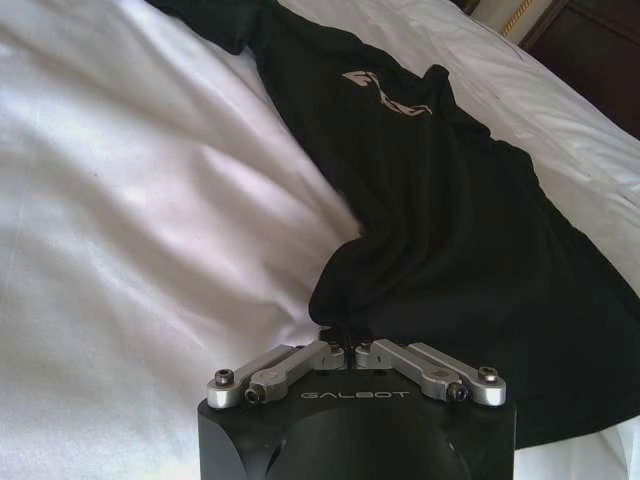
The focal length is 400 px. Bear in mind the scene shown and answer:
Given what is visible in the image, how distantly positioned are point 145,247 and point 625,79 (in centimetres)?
223.4

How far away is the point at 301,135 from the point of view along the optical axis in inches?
12.12

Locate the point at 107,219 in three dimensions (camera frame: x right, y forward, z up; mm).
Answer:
(-104, 189, 13)

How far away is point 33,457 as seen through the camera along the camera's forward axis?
0.126 meters

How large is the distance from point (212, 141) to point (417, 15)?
4.914ft

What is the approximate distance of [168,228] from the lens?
0.203m

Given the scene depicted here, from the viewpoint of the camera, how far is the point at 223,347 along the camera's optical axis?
18.4 cm

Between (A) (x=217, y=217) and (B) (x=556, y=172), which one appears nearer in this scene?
(A) (x=217, y=217)

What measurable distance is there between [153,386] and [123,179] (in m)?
0.110

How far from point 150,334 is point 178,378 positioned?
0.074ft

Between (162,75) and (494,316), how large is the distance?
0.305m

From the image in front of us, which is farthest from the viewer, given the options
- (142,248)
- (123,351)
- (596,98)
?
(596,98)

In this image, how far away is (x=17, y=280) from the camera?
0.155 metres

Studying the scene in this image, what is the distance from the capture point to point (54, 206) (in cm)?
18.1

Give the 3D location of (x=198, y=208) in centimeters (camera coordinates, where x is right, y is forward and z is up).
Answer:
(-6.8, 21.7, 2.0)

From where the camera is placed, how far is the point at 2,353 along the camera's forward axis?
0.452 feet

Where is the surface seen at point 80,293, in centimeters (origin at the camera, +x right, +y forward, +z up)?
(-10.1, 16.3, -2.0)

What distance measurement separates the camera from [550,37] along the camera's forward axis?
2055 millimetres

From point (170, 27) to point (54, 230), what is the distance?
25.1 cm

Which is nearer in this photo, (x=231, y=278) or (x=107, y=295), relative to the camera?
(x=107, y=295)

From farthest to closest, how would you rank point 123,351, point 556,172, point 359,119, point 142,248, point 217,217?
1. point 556,172
2. point 359,119
3. point 217,217
4. point 142,248
5. point 123,351

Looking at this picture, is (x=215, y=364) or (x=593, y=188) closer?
(x=215, y=364)

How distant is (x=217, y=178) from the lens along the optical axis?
0.234 meters
